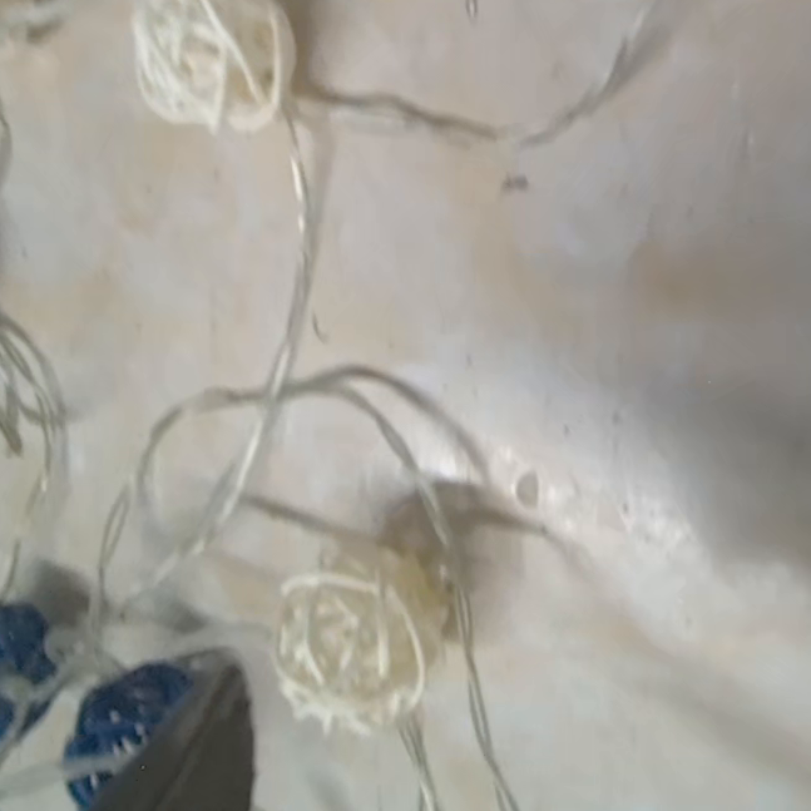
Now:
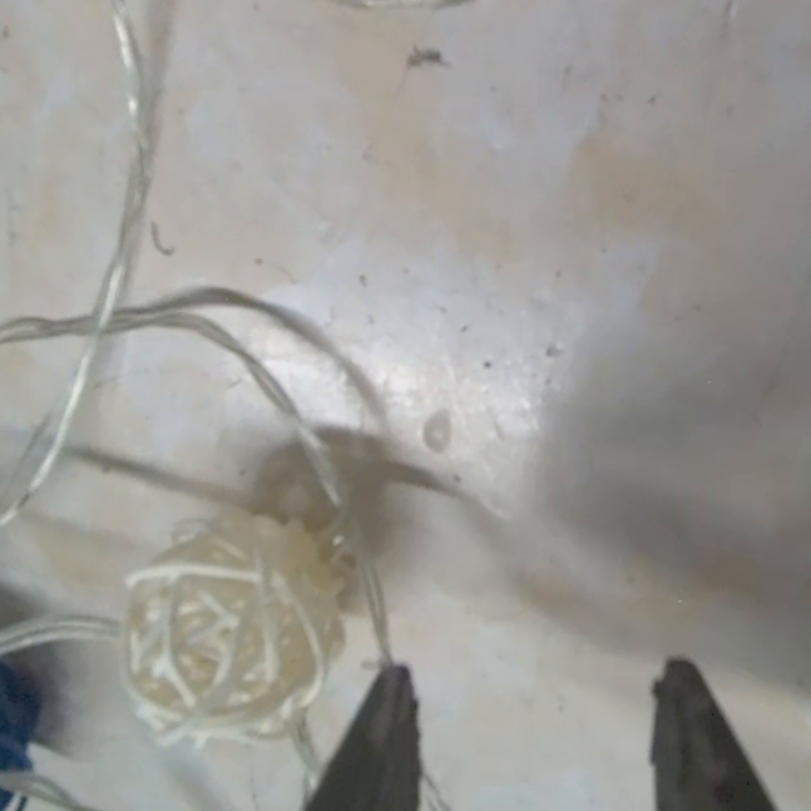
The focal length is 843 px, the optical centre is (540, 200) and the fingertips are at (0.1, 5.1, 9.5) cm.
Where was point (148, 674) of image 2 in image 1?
[291, 658]
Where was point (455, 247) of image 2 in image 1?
[539, 333]
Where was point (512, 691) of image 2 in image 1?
[590, 720]
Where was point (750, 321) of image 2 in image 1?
[776, 393]
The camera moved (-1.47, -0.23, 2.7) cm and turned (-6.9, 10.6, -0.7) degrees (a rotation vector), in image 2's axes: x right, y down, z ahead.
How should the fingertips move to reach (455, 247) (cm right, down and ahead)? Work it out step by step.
Same point in image 1: (539, 333)
Lens distortion: small
With the camera's turn undone = (539, 333) rotated by (6.9, -10.6, 0.7) degrees = (381, 231)
Parallax in x = 381 - 455 = -74 px
Pixels from centre = 381 - 540 = -159 px
Depth = (focal length * move right - pixels from centre * move ahead) / parallax = (843 * (-1.47) - (-159) * 2.7) / (-74) = (-1239.21 - (-429.3)) / (-74) = -809.91 / (-74) = 10.9 cm
Right of the camera = (x - centre x) * depth / focal length = (455 - 540) * 10.9 / 843 = -1.1 cm
Down from the camera = (y - centre y) * depth / focal length = (247 - 200) * 10.9 / 843 = 0.6 cm
Offset = (right, down, depth) - fingertips = (-1.1, 0.6, 10.9) - (0.1, 5.1, 9.5) = (-1.2, -4.5, 1.4) cm
Would closing now pinch that exact spot? no
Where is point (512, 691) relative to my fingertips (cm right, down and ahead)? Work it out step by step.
Same point in image 1: (590, 720)
Lens distortion: small
With the camera's turn undone = (590, 720) rotated by (6.9, -10.6, 0.7) degrees = (430, 591)
Parallax in y = 591 - 691 = -100 px
Pixels from centre = 591 - 200 = 391 px
Depth = (focal length * move down - pixels from centre * move ahead) / parallax = (843 * (-0.23) - 391 * 2.7) / (-100) = (-193.89 - 1055.7) / (-100) = -1249.59 / (-100) = 12.5 cm
Right of the camera: about -0.4 cm
Down from the camera: about 6.8 cm
Offset = (right, down, depth) - fingertips = (-0.4, 6.8, 12.5) - (0.1, 5.1, 9.5) = (-0.5, 1.7, 3.0) cm
Would closing now pinch that exact spot? no
